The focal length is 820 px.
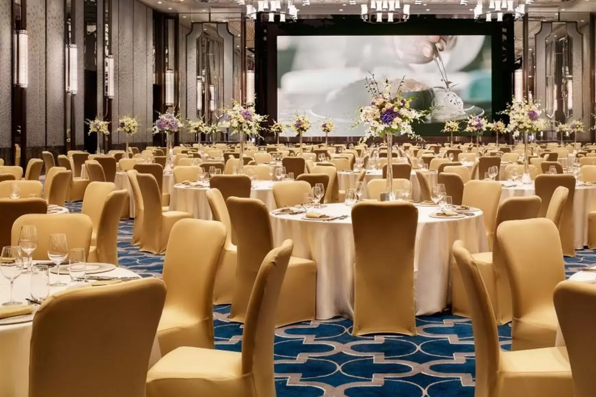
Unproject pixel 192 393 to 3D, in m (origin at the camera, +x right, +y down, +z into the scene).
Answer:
(-0.37, 0.70, 3.05)

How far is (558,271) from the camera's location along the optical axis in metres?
3.87

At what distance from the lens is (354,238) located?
5.05 metres

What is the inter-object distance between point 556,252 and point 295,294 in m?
2.15

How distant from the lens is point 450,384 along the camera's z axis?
169 inches

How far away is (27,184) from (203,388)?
405cm

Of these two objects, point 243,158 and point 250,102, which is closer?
point 243,158

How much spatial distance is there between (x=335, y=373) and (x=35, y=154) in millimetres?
13258

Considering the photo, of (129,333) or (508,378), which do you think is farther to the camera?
(508,378)

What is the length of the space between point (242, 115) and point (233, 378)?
7.88 metres

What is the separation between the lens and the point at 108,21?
20.3m

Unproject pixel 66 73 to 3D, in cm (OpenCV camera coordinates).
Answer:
(-493, -269, 1797)

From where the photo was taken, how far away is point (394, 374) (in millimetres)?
4507

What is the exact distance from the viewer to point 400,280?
16.9ft

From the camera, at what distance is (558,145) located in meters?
19.0

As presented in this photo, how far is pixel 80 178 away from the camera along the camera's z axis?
42.4ft

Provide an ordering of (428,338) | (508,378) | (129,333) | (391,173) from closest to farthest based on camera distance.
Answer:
(129,333)
(508,378)
(428,338)
(391,173)

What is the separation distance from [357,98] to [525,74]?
5326 millimetres

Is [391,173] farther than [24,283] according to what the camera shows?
Yes

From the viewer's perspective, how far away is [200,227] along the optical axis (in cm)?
388

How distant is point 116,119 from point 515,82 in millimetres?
12141

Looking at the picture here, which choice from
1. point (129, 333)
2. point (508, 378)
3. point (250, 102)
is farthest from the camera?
point (250, 102)

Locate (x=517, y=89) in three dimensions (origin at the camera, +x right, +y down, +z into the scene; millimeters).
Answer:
(6827, -3400, 25014)
